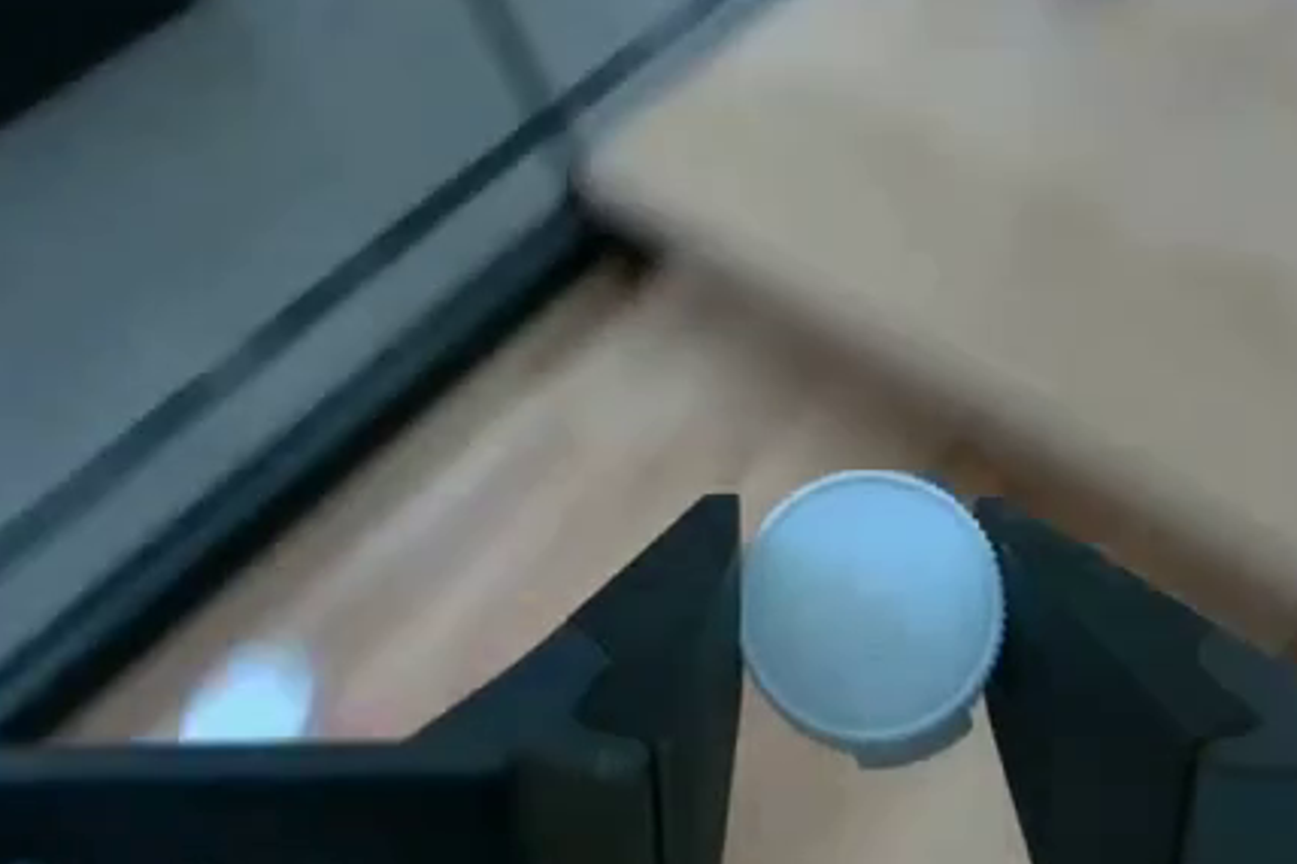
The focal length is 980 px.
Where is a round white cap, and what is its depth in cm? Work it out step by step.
Location: (868, 544)
Endpoints: (871, 471), (871, 768)
Size in the image = 768 - 471 = 297 px
Physical size ≈ 2.9 cm
Distance = focal length * physical size / size in the image = 980 * 2.9 / 297 = 9.6 cm
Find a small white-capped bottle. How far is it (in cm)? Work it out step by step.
Location: (868, 610)
Endpoints: (872, 471), (872, 768)
Size in the image = 768 - 471 = 297 px
Physical size ≈ 2.9 cm
Distance = focal length * physical size / size in the image = 980 * 2.9 / 297 = 9.6 cm
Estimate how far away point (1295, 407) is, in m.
0.212
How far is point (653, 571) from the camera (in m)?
0.085
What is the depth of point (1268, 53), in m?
0.285
